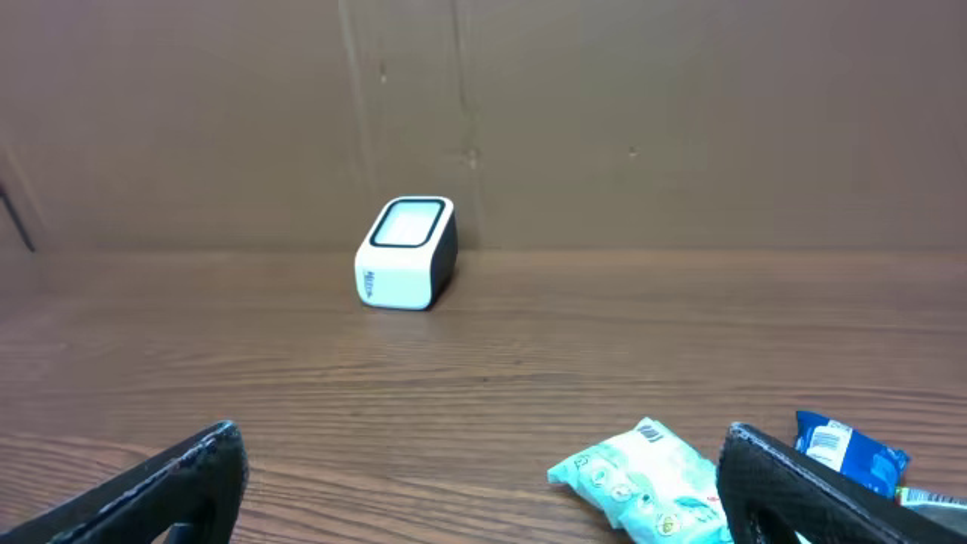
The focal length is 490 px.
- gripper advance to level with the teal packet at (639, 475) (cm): 12
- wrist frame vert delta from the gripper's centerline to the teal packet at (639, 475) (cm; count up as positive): -14
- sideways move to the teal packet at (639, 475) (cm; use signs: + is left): -9
